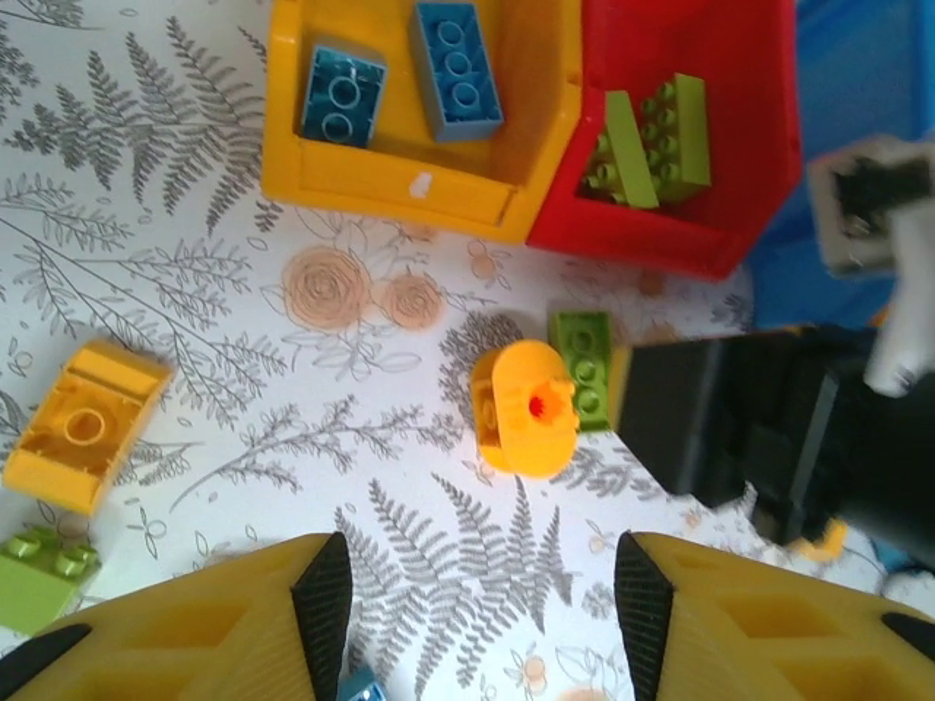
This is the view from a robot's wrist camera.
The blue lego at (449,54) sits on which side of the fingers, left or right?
Left

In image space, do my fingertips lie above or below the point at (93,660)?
Above

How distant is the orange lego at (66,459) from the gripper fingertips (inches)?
Approx. 7.3 in

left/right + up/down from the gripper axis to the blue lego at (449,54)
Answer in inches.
Left: 0.6 in / up: 3.2 in

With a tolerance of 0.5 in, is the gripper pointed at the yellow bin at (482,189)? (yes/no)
No

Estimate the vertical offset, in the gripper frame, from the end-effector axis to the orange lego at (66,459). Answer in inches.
Down: 2.1 in

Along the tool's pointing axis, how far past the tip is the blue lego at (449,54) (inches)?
Approx. 9.6 in

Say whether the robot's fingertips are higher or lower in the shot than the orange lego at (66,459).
Lower

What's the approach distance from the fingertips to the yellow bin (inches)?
Approx. 7.4 in

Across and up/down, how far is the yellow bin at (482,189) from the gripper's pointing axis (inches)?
Right: 0.1 in / up: 1.1 in

